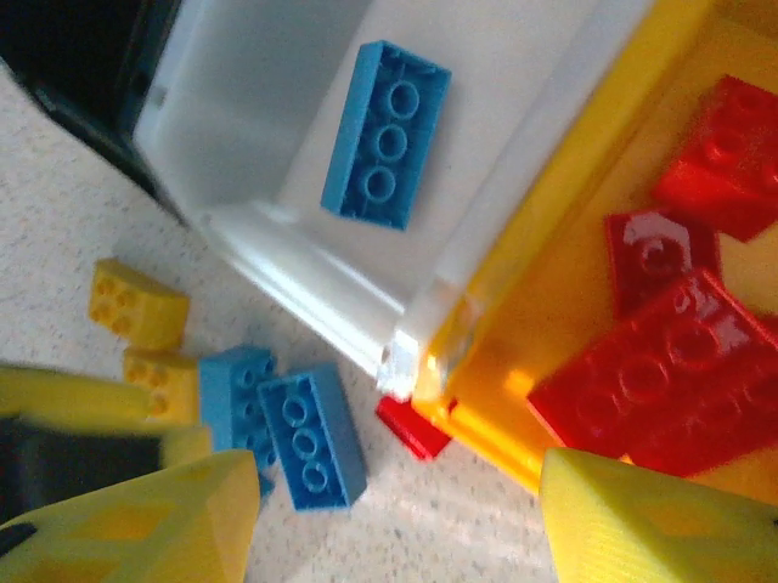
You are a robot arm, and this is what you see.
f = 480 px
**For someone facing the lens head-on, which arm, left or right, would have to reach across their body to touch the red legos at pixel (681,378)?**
Right.

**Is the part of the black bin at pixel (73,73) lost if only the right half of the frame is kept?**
Yes.

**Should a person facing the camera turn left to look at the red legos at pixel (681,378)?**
Yes.

